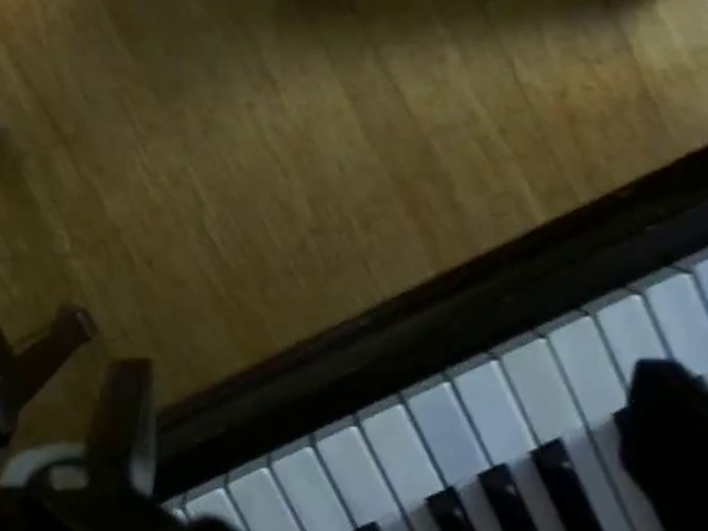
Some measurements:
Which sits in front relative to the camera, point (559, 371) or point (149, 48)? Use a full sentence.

Comparing how far point (559, 371) and point (149, 48) are from the camera, the nearer is point (559, 371).

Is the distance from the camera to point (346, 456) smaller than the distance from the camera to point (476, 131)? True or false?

true

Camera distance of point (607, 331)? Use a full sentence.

In camera coordinates, point (607, 331) has a depth of 42.1cm.

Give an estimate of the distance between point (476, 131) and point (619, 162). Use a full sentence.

In the real scene, point (476, 131) and point (619, 162) are separated by 18.4cm, point to point.

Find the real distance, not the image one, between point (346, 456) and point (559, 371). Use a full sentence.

As the crow flies, point (346, 456) to point (559, 371) is 10.5cm.

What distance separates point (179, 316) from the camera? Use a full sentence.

Seen from the camera, point (179, 316) lies at a depth of 115.1cm.

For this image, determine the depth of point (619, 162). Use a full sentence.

Point (619, 162) has a depth from the camera of 118.8cm.

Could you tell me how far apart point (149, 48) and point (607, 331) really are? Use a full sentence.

The distance of point (149, 48) from point (607, 331) is about 84.6cm.

